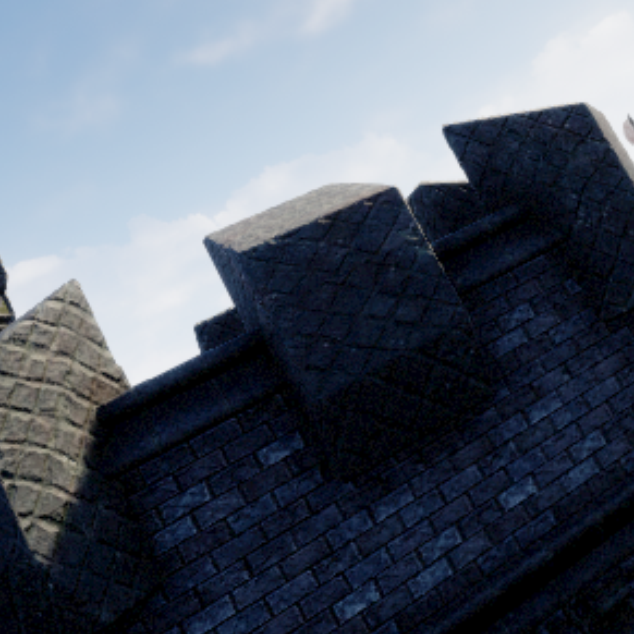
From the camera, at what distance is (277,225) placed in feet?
17.8

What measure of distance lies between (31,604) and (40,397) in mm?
1251

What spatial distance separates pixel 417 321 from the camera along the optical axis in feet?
16.8

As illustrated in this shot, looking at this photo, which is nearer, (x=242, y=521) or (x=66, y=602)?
(x=66, y=602)

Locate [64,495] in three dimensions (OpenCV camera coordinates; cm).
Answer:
(-158, 111, 472)

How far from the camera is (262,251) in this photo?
198 inches

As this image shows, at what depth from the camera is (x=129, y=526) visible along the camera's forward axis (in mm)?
4996

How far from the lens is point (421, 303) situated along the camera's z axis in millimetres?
5159

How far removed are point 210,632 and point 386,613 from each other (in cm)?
124

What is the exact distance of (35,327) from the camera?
16.7 feet

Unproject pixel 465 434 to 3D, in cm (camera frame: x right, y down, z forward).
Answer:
(120, 92, 559)

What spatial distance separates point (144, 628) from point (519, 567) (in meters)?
2.72

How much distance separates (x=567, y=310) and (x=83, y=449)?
3.99 metres

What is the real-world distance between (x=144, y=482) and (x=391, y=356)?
1.93 metres

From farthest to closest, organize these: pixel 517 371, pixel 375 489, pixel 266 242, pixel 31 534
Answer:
pixel 517 371, pixel 375 489, pixel 266 242, pixel 31 534

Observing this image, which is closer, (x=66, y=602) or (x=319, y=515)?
(x=66, y=602)

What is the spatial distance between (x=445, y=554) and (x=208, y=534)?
1.77 meters

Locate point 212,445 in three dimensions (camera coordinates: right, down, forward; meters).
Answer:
(-0.73, 0.90, 5.24)

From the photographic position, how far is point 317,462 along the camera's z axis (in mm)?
5351

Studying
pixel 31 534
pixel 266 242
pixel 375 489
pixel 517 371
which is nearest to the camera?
pixel 31 534

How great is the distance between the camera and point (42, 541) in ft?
14.7

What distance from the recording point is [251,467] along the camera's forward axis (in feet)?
17.3

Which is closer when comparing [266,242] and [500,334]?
[266,242]
